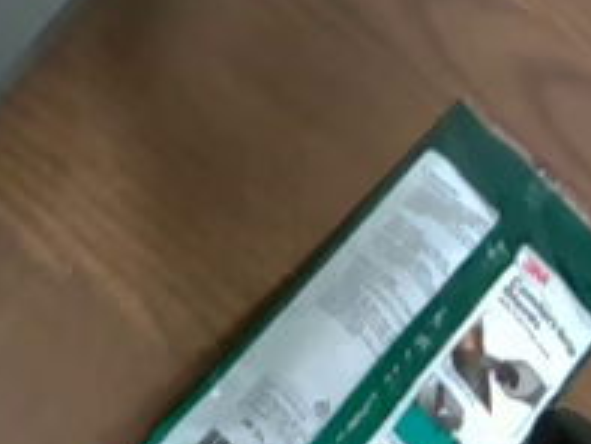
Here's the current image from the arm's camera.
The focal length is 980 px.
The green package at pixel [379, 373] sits 0.484 metres from the camera.
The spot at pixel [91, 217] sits 0.475 metres from the camera.
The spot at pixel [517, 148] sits 0.568 metres from the camera.
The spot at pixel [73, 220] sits 0.472 metres from the camera.
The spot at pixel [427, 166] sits 0.541 metres from the camera.
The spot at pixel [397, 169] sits 0.538 metres from the camera.
